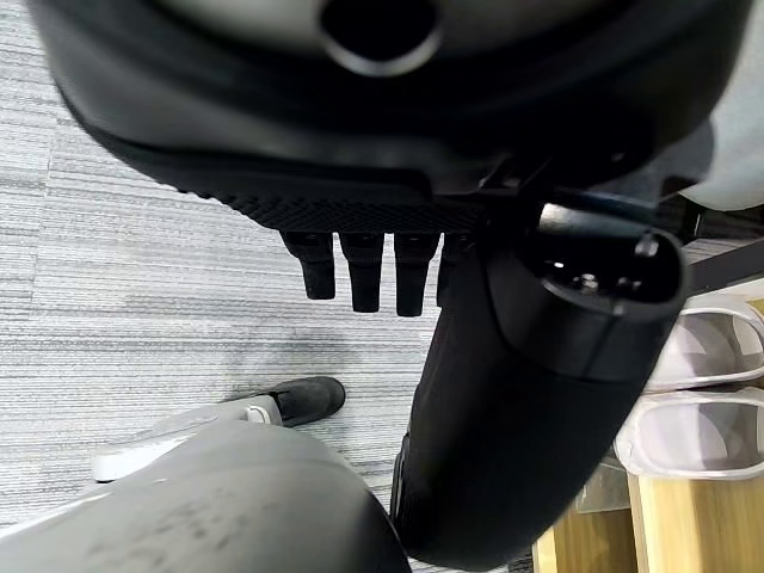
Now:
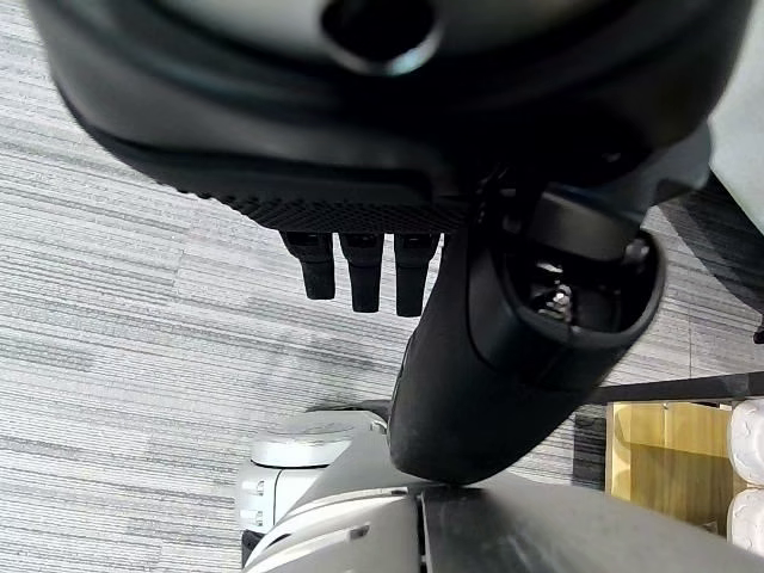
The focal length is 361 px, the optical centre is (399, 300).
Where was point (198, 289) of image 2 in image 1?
[63, 296]
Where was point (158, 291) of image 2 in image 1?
[15, 306]
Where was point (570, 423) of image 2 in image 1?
hidden
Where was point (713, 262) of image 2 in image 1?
hidden
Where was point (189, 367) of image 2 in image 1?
[70, 383]
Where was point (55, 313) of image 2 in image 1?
out of view
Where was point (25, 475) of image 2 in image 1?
out of view
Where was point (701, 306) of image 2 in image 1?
hidden
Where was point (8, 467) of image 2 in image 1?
out of view
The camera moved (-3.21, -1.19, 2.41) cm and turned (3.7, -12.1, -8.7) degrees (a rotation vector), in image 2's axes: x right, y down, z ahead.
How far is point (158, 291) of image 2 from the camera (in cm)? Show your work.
Match in image 1: (15, 306)
Lens distortion: small
With the camera's turn undone = (15, 306) rotated by (-3.7, 12.1, 8.7) degrees = (151, 283)
Parallax in y = 283 - 291 = -8 px, too small to triangulate
Depth by eye ≈ 45.7 cm
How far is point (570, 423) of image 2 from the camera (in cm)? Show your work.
Match in image 1: hidden, so can't triangulate
Depth by eye ≈ 55.5 cm
